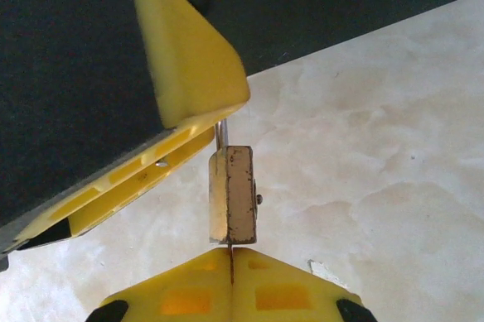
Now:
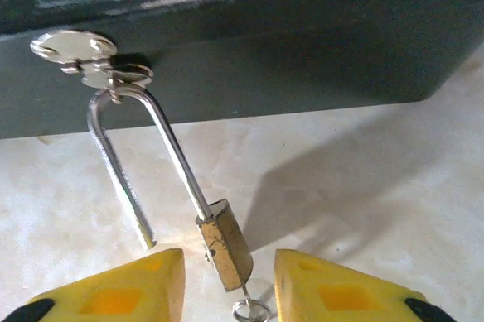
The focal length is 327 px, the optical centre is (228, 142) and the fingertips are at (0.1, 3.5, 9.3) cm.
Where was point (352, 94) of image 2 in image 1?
[397, 3]
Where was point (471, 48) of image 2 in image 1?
out of view
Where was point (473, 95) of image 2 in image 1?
out of view
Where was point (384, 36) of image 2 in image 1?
out of view
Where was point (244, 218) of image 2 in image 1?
[310, 147]
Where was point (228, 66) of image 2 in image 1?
out of view
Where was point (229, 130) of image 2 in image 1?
[283, 75]
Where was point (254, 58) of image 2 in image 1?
out of view
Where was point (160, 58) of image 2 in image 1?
out of view
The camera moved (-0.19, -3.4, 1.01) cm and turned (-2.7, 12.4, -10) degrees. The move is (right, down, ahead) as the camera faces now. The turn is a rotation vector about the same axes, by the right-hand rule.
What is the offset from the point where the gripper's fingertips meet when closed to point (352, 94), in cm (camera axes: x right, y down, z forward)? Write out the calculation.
Same point in image 1: (397, 3)
Lens distortion: small
Corrected for the turn = (397, 3) rotated by (2.7, -12.4, 10) degrees = (338, 21)
Parallax in y = 21 - 94 = -73 px
Pixels from centre = 21 - 142 = -121 px
Depth = (focal length * move down - pixels from centre * move ahead) / parallax = (327 * (-3.4) - (-121) * 1.01) / (-73) = (-1111.8 - (-122.21)) / (-73) = -989.59 / (-73) = 13.6 cm
Right of the camera = (x - centre x) * depth / focal length = (352 - 228) * 13.6 / 327 = 5.2 cm
Down from the camera = (y - centre y) * depth / focal length = (94 - 142) * 13.6 / 327 = -2.0 cm
Offset = (right, down, depth) - fingertips = (5.2, -2.0, 13.6) - (0.1, 3.5, 9.3) = (5.1, -5.5, 4.3) cm
Would closing now pinch that exact spot? no
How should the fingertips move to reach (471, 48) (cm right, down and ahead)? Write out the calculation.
Same point in image 1: out of view, so can't triangulate
Estimated depth: about 9.7 cm
Right of the camera = (x - centre x) * depth / focal length = (471 - 228) * 9.7 / 327 = 7.2 cm
Down from the camera = (y - centre y) * depth / focal length = (48 - 142) * 9.7 / 327 = -2.8 cm
Offset = (right, down, depth) - fingertips = (7.2, -2.8, 9.7) - (0.1, 3.5, 9.3) = (7.1, -6.3, 0.4) cm
Would closing now pinch that exact spot? no
